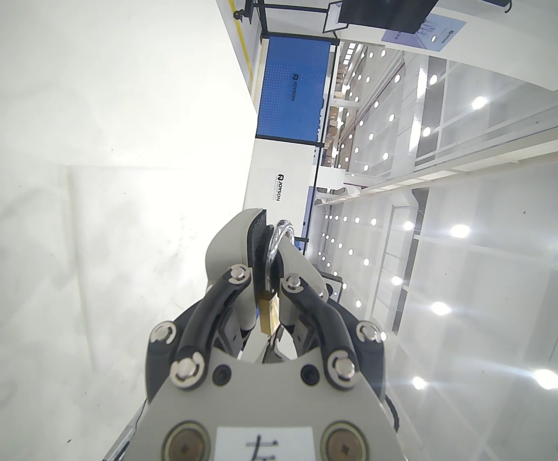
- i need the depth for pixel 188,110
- about 10.5 in
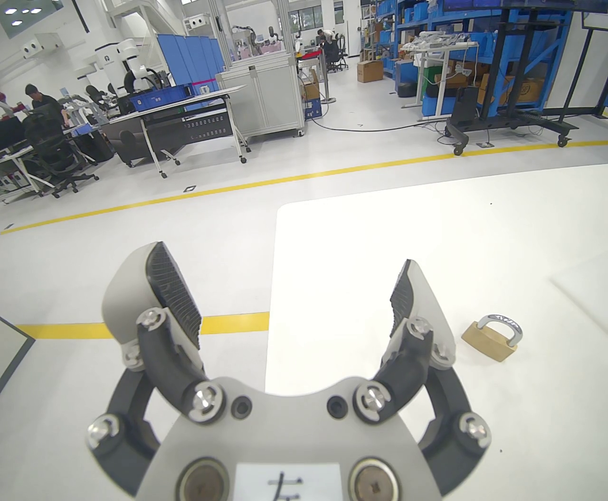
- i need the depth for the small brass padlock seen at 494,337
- about 9.1 in
